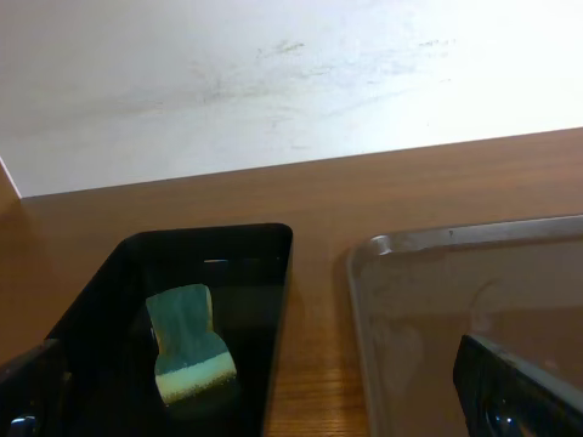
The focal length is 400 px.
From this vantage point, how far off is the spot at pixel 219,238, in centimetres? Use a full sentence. The spot at pixel 219,238 is at a depth of 40.0 cm.
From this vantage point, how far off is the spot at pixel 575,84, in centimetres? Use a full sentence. The spot at pixel 575,84 is at a depth of 56.0 cm.
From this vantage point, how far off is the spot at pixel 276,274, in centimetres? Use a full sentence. The spot at pixel 276,274 is at a depth of 39.1 cm.
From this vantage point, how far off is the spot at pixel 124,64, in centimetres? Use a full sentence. The spot at pixel 124,64 is at a depth of 56.1 cm.
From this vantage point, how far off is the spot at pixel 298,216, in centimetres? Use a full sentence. The spot at pixel 298,216 is at a depth of 48.6 cm.
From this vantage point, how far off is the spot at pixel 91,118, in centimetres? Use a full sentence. The spot at pixel 91,118 is at a depth of 60.6 cm.
